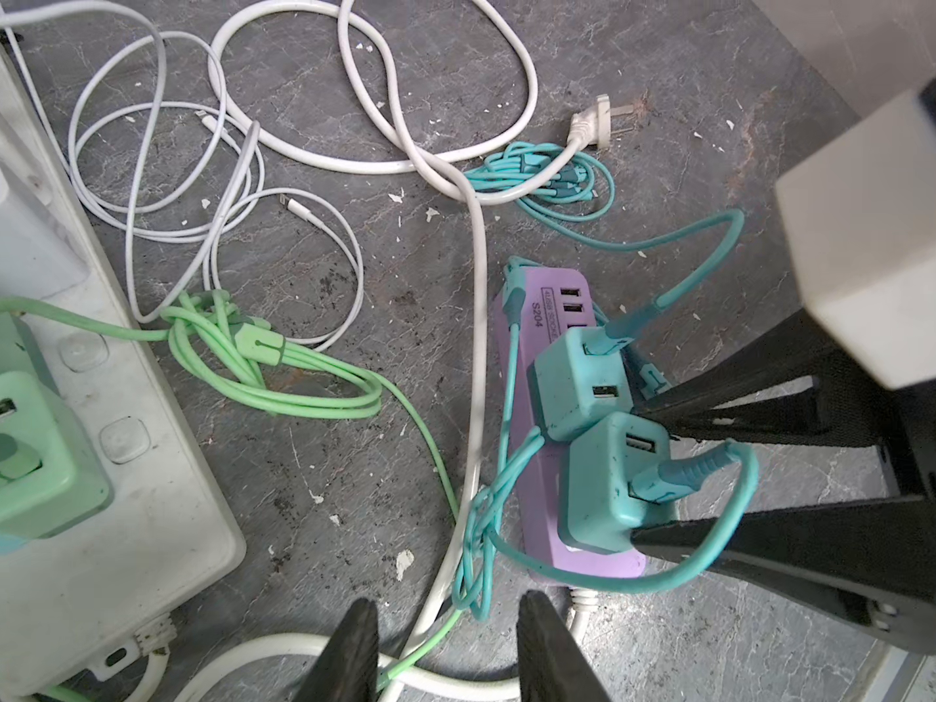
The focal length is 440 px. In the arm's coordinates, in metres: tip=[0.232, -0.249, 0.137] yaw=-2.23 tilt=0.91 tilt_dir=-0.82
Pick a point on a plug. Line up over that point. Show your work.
Plug: at (584, 387)
Going straight down, the gripper lands at: (389, 607)
Gap right in the picture ≈ 0.068 m
Gap up in the picture ≈ 0.078 m
Picture right, in the arm's axes = (cos(yaw), sin(yaw)) = (cos(-2.23), sin(-2.23)) = (-0.612, -0.790)
Picture up, in the arm's axes = (-sin(yaw), cos(yaw)) = (0.790, -0.612)
Move = gap right * picture right + gap up * picture up = 0.068 * (-0.612, -0.790) + 0.078 * (0.790, -0.612) = (0.020, -0.101) m
New position = tip + move = (0.232, -0.249) + (0.020, -0.101) = (0.252, -0.350) m
Length of the move = sqrt(0.020^2 + (-0.101)^2) = 0.103 m
Lined up to begin with (within 0.02 m)? 0.103 >= 0.02, so no
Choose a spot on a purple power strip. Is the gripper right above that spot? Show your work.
Purple power strip: at (553, 285)
Going straight down, the gripper lands at: (389, 607)
Gap right in the picture ≈ 0.076 m
Gap up in the picture ≈ 0.148 m
Picture right, in the arm's axes = (cos(yaw), sin(yaw)) = (cos(-2.23), sin(-2.23)) = (-0.612, -0.790)
Picture up, in the arm's axes = (-sin(yaw), cos(yaw)) = (0.790, -0.612)
Move = gap right * picture right + gap up * picture up = 0.076 * (-0.612, -0.790) + 0.148 * (0.790, -0.612) = (0.070, -0.151) m
New position = tip + move = (0.232, -0.249) + (0.070, -0.151) = (0.302, -0.400) m
Length of the move = sqrt(0.070^2 + (-0.151)^2) = 0.166 m
Lined up (within 0.02 m)? 0.166 >= 0.02, so no
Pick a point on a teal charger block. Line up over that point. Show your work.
Teal charger block: at (623, 444)
Going straight down, the gripper lands at: (389, 607)
Gap right in the picture ≈ 0.074 m
Gap up in the picture ≈ 0.052 m
Picture right, in the arm's axes = (cos(yaw), sin(yaw)) = (cos(-2.23), sin(-2.23)) = (-0.612, -0.790)
Picture up, in the arm's axes = (-sin(yaw), cos(yaw)) = (0.790, -0.612)
Move = gap right * picture right + gap up * picture up = 0.074 * (-0.612, -0.790) + 0.052 * (0.790, -0.612) = (-0.004, -0.090) m
New position = tip + move = (0.232, -0.249) + (-0.004, -0.090) = (0.228, -0.339) m
Length of the move = sqrt((-0.004)^2 + (-0.090)^2) = 0.090 m
Lined up to begin with (within 0.02 m)? 0.090 >= 0.02, so no
